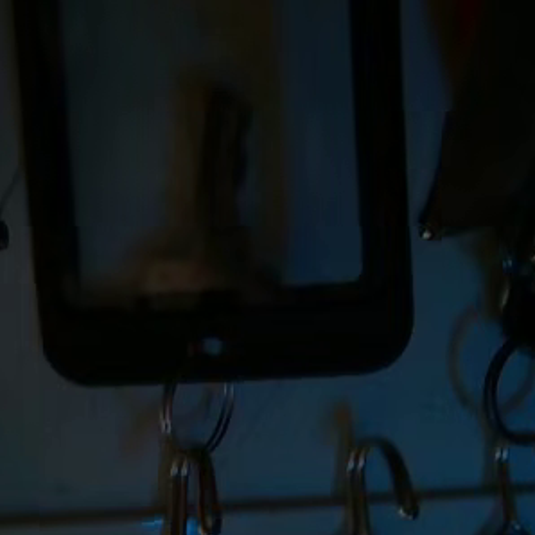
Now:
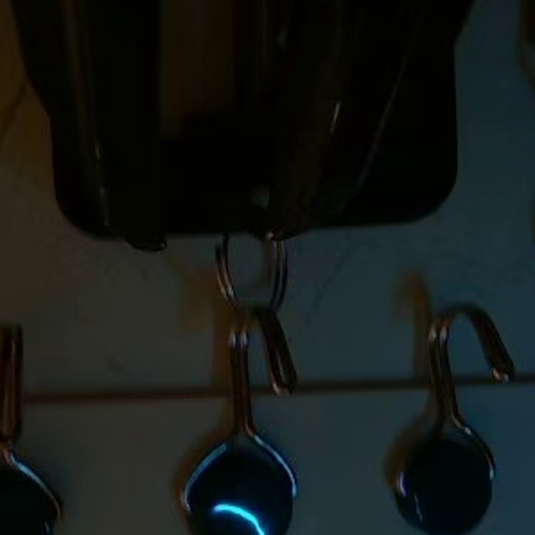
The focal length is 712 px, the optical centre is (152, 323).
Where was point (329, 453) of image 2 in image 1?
out of view
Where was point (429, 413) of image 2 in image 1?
[345, 530]
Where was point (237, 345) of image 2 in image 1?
[178, 475]
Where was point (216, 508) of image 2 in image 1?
out of view
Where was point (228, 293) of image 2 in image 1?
[168, 433]
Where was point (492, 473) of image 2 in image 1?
out of view
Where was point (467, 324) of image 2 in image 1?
[380, 456]
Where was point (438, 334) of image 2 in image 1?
[356, 463]
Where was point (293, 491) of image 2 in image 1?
out of view
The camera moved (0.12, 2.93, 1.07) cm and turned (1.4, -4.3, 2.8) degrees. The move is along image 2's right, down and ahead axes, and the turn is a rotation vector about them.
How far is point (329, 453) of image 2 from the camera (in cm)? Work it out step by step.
Same point in image 1: out of view, so can't triangulate
Depth by eye ≈ 13.6 cm
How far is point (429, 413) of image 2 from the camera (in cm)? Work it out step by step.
Same point in image 1: (345, 530)
Lens distortion: small
With the camera's turn undone = (345, 530) rotated by (-1.4, 4.3, -2.8) degrees = (416, 543)
Disparity in y = 543 − 413 = 130 px
Pixels from centre = 543 − 323 = 220 px
Depth = (focal length × move down − pixels from centre × move ahead) ÷ disparity = (712 × 2.93 − 220 × 1.07) ÷ 130 = (2086.16 − 235.4) ÷ 130 = 1850.76 ÷ 130 = 14.2 cm
